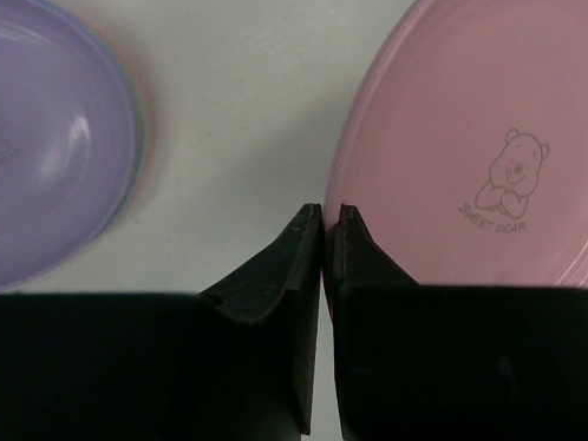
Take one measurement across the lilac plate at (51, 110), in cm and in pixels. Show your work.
True size ≈ 19.5 cm
Opposite edges: (51, 5), (51, 267)
Size in the image = 267 - 5 = 262 px
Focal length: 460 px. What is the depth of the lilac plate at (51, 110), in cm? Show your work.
Distance = focal length · true size / size in the image = 460 · 19.5 / 262 = 34.2 cm
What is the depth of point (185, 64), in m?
0.372
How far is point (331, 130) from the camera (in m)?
0.404
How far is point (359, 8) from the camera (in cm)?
39.9
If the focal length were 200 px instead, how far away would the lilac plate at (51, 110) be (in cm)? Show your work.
Distance = focal length · true size / size in the image = 200 · 19.5 / 262 = 14.9 cm
